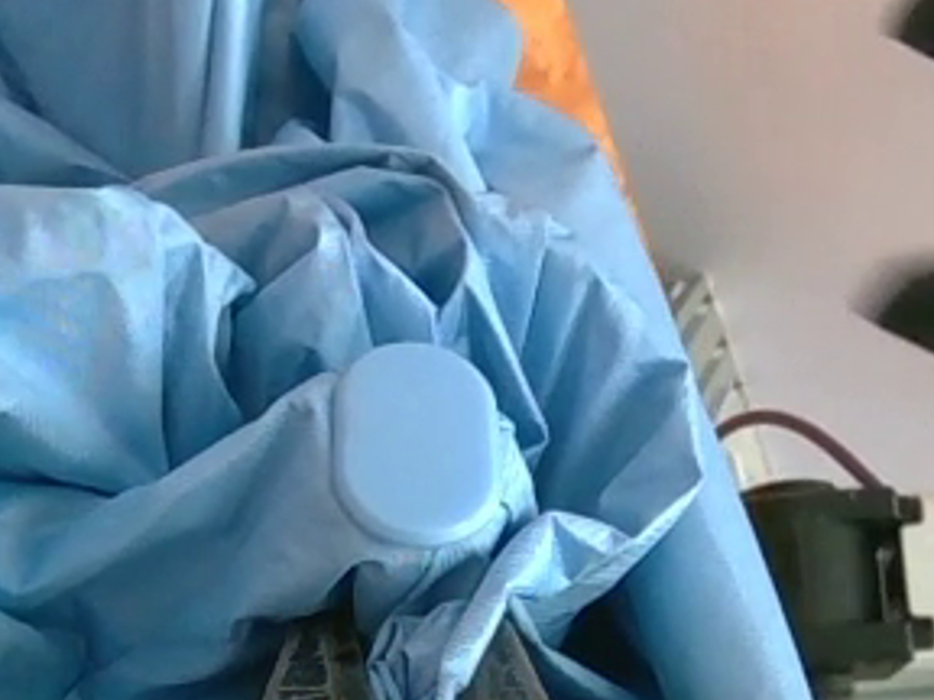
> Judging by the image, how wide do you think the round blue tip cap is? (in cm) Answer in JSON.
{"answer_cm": 1.4}
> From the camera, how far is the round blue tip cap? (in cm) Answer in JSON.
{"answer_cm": 12.6}
